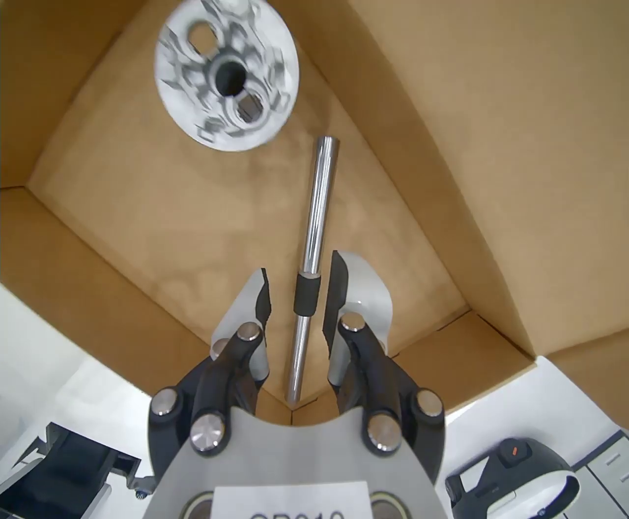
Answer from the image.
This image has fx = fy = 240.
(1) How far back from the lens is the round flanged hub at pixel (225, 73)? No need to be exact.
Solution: 9 centimetres
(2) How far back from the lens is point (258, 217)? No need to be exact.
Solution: 17 centimetres
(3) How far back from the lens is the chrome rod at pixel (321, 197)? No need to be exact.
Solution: 15 centimetres
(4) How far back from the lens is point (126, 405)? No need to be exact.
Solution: 24 centimetres
